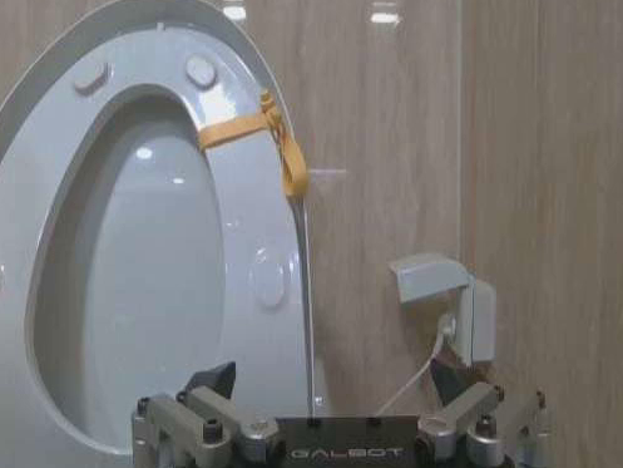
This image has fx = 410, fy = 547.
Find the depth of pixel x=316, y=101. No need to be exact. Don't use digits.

Seventy-three centimetres

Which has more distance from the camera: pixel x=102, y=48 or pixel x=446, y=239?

Pixel x=446, y=239

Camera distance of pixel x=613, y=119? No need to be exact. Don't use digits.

Thirty-nine centimetres

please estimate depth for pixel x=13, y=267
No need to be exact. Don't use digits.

Forty-two centimetres

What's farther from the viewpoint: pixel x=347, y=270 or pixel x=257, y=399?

Pixel x=347, y=270

